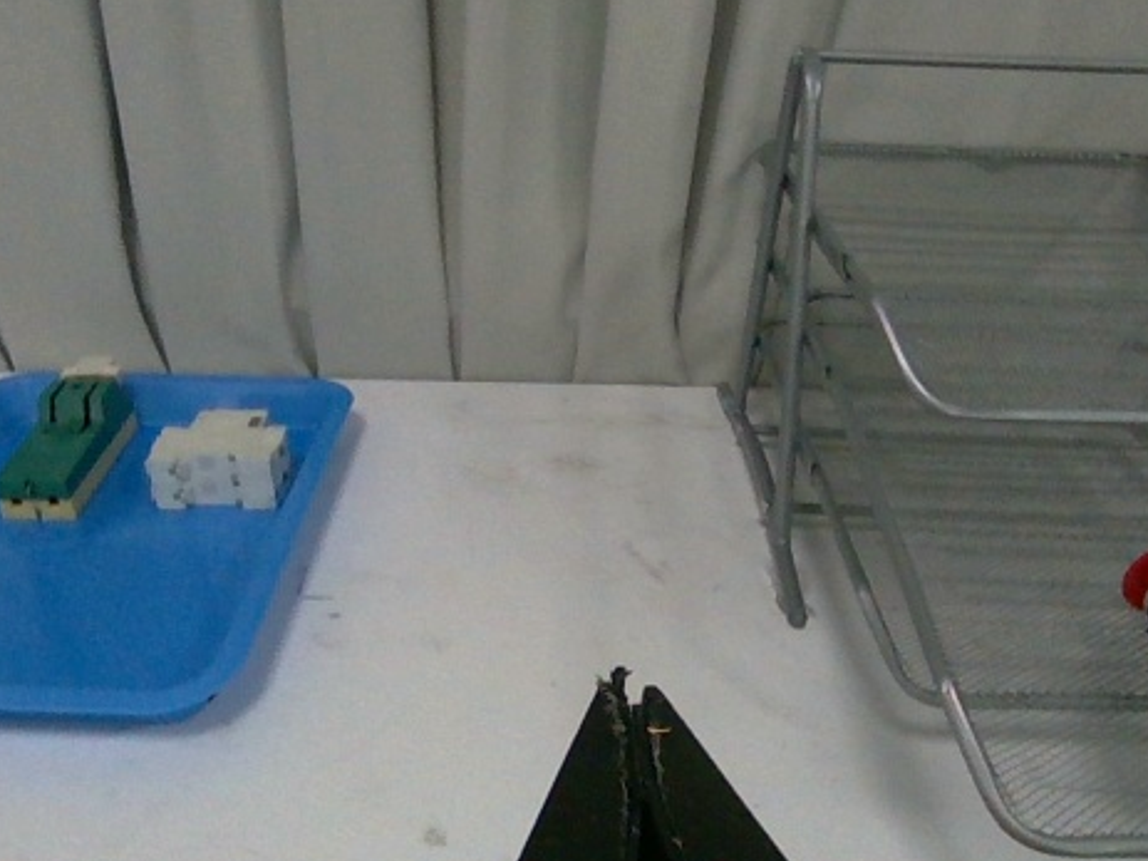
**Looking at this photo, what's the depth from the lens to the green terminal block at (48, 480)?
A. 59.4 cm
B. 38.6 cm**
A

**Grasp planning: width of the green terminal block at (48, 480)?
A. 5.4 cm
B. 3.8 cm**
A

